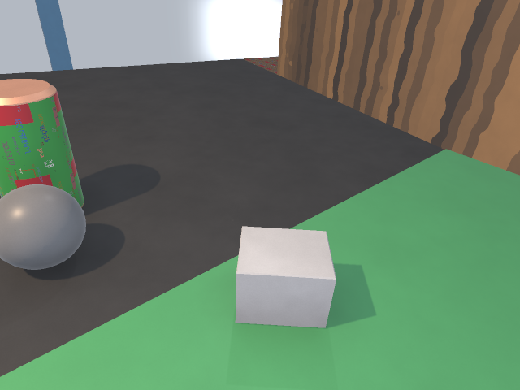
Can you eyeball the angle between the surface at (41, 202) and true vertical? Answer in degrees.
60
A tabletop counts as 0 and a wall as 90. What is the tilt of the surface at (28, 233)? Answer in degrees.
63
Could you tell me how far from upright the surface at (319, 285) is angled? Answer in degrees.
0
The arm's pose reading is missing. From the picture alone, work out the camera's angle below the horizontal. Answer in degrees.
32
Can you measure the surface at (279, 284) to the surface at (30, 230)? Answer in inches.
7.0
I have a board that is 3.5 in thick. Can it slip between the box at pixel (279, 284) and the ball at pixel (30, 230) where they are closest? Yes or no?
yes
